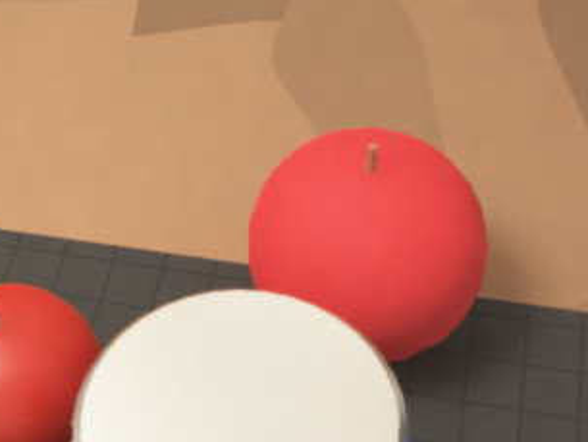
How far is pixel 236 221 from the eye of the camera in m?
0.521

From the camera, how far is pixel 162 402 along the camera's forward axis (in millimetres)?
314

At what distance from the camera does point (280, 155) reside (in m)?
0.542

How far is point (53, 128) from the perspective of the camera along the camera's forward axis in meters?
0.551

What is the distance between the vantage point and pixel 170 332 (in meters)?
0.326
